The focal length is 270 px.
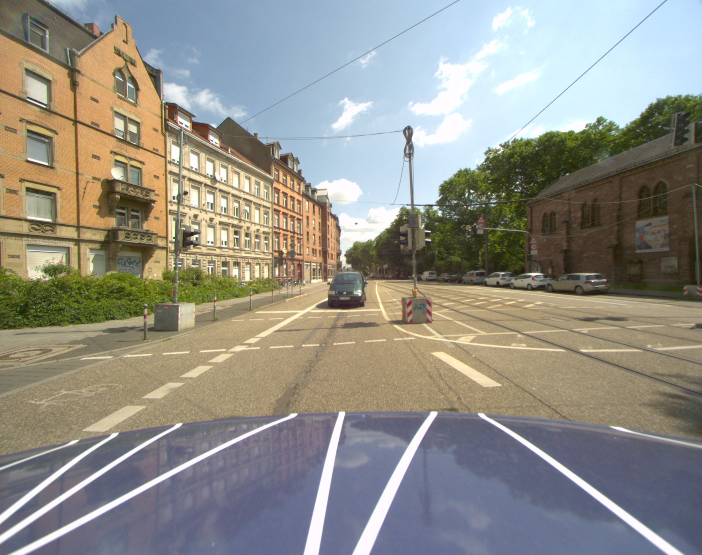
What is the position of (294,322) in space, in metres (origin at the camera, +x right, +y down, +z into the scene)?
(-2.06, 1.60, 9.75)

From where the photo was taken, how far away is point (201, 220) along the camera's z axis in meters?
26.0

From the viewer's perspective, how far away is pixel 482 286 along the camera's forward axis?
29.2 meters

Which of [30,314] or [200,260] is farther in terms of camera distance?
[200,260]

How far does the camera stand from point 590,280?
18.8 metres

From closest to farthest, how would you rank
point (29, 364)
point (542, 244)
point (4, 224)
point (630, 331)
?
point (29, 364)
point (630, 331)
point (4, 224)
point (542, 244)

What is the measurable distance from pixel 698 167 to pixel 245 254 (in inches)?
1510

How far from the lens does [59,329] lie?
7972 mm

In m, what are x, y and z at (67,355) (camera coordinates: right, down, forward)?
(-6.12, 1.68, 5.65)

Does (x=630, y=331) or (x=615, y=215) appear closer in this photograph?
(x=630, y=331)

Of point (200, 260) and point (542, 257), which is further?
point (542, 257)

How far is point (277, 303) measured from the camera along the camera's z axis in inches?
622

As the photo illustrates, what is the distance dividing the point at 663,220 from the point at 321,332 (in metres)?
27.8

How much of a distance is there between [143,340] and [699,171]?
1273 inches

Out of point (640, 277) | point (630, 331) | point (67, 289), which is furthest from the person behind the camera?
point (640, 277)

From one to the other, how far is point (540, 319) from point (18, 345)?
1465cm

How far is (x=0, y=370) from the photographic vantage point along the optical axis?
15.9 feet

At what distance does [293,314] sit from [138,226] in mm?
17690

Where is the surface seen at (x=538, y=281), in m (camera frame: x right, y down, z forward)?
(15.92, 0.32, 23.72)

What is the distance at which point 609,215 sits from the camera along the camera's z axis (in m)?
24.6

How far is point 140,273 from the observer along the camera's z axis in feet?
68.2

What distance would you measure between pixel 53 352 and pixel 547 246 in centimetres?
3834

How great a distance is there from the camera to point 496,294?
61.9 ft
